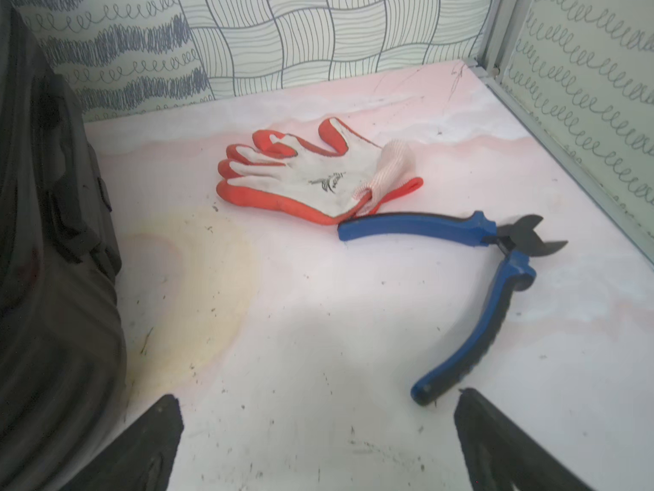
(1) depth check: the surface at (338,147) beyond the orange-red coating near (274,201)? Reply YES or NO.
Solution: YES
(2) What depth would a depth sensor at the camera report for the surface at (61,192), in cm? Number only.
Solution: 15.9
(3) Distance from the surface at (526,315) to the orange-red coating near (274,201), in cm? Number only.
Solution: 19.4
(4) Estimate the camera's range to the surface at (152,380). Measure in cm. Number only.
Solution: 17.7
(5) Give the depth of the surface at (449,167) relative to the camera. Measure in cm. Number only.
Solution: 27.0
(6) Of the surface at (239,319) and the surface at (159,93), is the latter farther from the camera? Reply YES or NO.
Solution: YES
